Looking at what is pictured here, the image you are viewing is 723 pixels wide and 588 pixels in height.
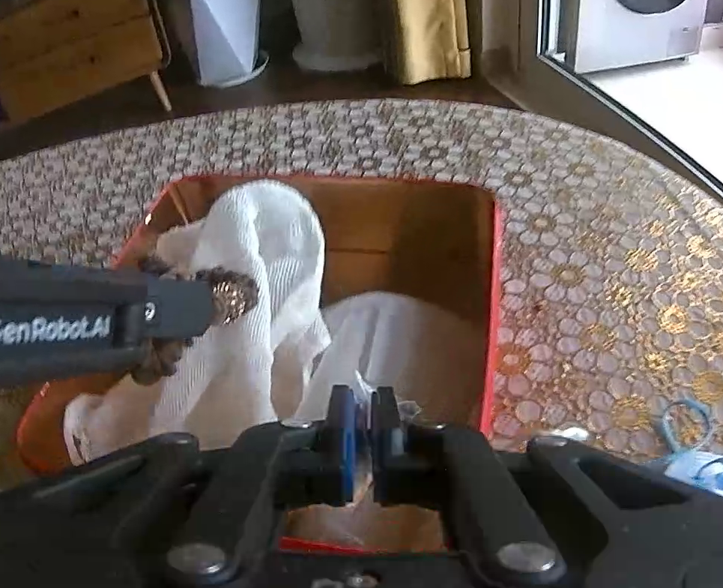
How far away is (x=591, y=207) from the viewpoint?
33.0cm

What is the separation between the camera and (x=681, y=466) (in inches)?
7.92

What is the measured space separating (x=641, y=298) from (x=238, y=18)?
4.783ft

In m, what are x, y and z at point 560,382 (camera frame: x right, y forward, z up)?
(0.094, 0.251, -0.042)

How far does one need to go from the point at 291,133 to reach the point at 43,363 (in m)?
0.360

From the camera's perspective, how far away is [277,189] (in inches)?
9.02

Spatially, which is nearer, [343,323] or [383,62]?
[343,323]

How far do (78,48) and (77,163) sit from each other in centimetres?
109.0

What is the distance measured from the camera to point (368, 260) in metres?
0.306

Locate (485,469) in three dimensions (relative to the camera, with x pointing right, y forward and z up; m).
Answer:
(0.019, 0.081, -0.027)

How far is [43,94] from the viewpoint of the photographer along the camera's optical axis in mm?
1295

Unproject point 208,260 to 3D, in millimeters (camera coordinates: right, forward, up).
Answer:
(-62, 219, 13)

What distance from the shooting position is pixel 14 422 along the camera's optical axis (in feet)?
0.871

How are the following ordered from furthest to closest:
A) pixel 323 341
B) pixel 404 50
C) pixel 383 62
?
1. pixel 383 62
2. pixel 404 50
3. pixel 323 341

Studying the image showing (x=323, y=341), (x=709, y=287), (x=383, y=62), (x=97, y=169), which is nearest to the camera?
(x=323, y=341)

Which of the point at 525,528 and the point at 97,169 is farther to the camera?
the point at 97,169

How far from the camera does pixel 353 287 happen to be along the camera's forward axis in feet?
0.982

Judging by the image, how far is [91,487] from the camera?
0.074 metres

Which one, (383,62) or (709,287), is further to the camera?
(383,62)

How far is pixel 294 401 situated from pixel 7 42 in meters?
1.482

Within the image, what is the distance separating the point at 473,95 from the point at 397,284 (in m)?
1.206

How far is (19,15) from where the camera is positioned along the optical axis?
1117 mm

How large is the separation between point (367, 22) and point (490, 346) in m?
1.430
